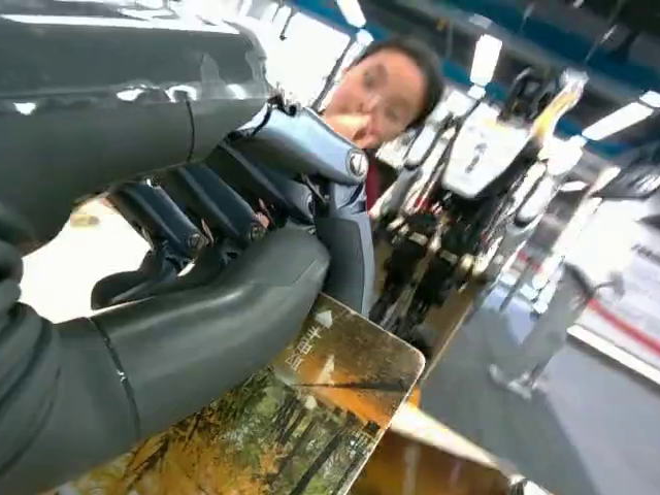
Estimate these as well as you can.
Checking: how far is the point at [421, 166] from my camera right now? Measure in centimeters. 194.0
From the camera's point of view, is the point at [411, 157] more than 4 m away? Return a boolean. false
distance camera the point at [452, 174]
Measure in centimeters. 179.0
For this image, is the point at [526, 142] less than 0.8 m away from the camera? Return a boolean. false
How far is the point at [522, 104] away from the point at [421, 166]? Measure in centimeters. 46.7
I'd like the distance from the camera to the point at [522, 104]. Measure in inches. 70.0
